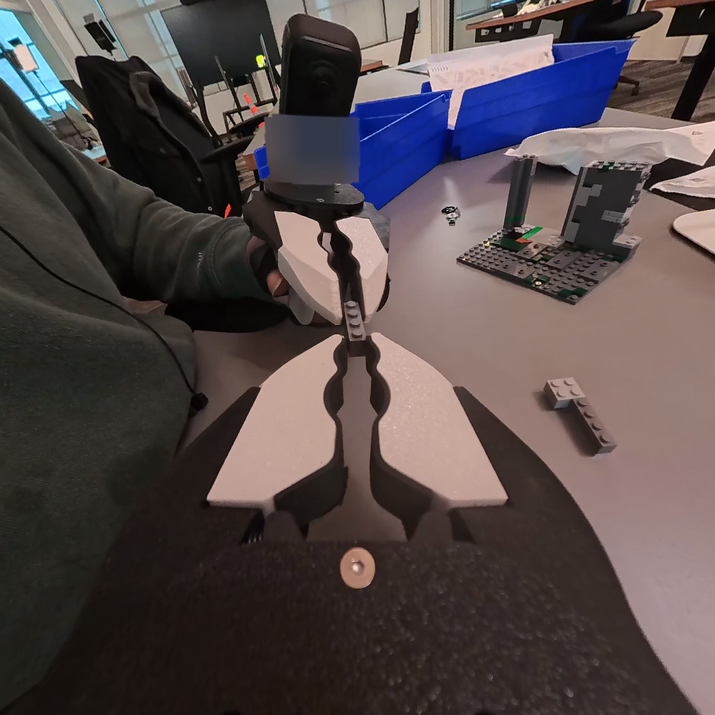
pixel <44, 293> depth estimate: 19.3 centimetres.
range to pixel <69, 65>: 417.9 centimetres.
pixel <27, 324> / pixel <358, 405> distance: 19.9 centimetres.
